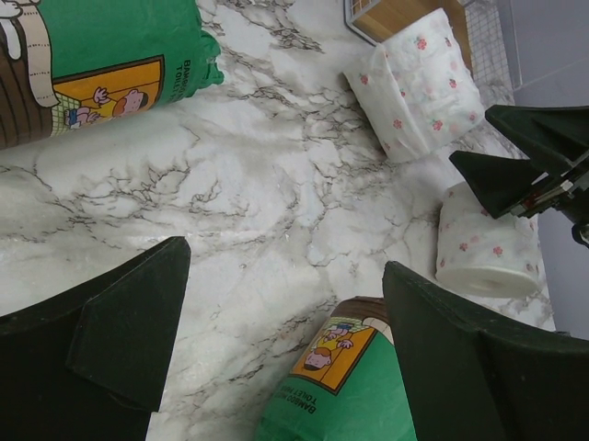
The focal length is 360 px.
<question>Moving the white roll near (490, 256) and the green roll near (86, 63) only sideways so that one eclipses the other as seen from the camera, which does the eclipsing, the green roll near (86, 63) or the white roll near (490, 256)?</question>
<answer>The green roll</answer>
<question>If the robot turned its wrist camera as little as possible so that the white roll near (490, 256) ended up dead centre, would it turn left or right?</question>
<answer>Right</answer>
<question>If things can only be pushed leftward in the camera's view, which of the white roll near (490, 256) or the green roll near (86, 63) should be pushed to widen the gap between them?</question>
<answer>The green roll</answer>
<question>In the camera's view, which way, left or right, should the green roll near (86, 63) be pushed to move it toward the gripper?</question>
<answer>Right</answer>
